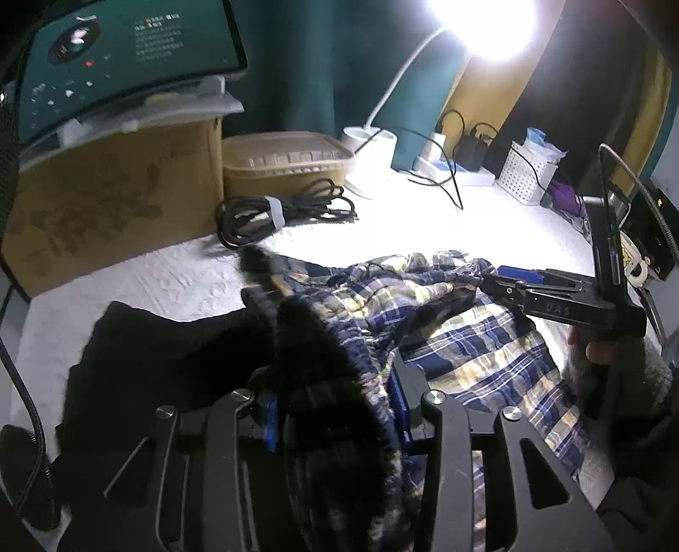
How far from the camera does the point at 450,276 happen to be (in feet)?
0.532

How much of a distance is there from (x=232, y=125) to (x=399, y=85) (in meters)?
0.236

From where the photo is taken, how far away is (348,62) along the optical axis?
250 mm

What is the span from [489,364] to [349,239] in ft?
0.593

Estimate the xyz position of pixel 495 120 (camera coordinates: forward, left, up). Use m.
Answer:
(0.382, -0.318, 0.324)

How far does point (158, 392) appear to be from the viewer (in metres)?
0.120

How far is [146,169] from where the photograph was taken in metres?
0.153

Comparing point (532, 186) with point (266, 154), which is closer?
point (266, 154)

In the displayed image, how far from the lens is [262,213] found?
24.4cm

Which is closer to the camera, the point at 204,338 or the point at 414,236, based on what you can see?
the point at 204,338

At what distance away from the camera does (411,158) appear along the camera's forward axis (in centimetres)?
40.5

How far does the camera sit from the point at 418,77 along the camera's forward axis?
0.255 meters

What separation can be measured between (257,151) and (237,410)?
273 millimetres

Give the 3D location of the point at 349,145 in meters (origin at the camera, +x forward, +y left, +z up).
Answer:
(0.319, -0.015, 0.183)

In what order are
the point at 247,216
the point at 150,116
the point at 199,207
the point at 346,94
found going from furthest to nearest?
the point at 346,94
the point at 247,216
the point at 199,207
the point at 150,116

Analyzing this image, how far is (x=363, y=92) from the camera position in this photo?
29.3cm

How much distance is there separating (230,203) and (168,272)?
87 millimetres

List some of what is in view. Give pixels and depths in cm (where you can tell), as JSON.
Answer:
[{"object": "black garment", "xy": [148, 361], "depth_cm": 12.7}, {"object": "cardboard box", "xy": [106, 204]}]
